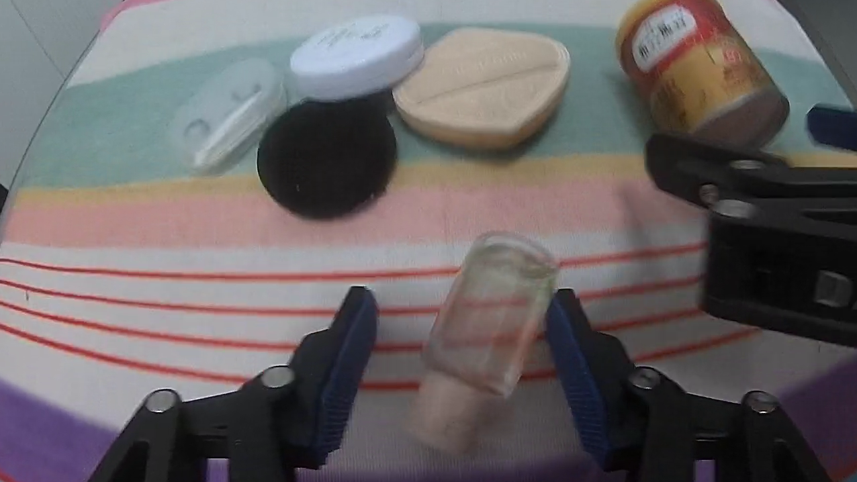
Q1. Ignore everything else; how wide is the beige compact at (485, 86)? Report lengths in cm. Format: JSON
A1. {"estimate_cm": 5.9}

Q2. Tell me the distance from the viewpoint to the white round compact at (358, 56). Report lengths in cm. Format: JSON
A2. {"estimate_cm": 14.5}

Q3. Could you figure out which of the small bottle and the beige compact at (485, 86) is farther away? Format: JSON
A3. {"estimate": "beige compact"}

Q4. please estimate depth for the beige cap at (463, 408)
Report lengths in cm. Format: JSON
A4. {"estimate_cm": 9.6}

